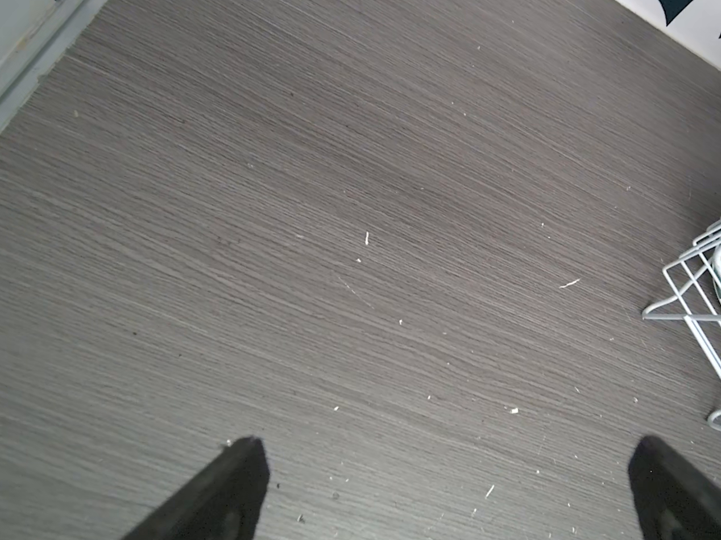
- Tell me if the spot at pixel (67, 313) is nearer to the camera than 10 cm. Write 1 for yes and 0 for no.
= 0
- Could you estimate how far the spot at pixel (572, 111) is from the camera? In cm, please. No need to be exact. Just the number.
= 35
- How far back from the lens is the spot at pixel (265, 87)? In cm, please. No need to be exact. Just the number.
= 32
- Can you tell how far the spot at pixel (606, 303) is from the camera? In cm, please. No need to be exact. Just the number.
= 32
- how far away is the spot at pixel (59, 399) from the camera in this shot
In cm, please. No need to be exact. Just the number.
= 28
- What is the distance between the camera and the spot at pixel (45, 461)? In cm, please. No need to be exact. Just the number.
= 27
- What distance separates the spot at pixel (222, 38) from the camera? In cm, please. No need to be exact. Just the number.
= 33
